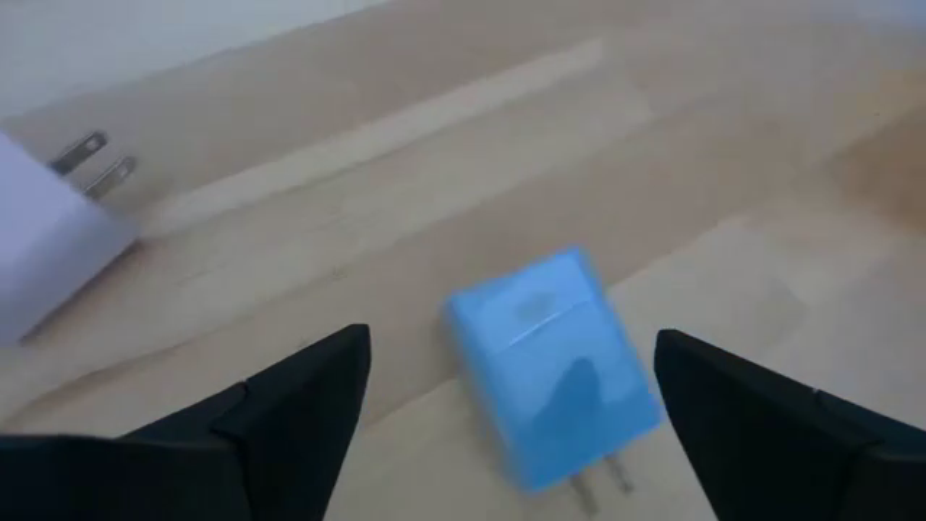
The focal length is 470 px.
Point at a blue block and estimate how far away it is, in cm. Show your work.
Position in the image: (547, 352)
Edge pixels: (513, 274), (595, 461)
Span in pixels = √((595 - 513)² + (461 - 274)²) = 204 px
Physical span ≈ 5.6 cm
Distance = focal length × physical span / span in pixels = 470 × 5.6 / 204 = 12.9 cm
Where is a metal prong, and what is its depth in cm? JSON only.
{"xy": [81, 149], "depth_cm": 14.9}
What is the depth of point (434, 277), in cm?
15.5
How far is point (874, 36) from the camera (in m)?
0.229
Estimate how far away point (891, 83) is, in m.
0.221
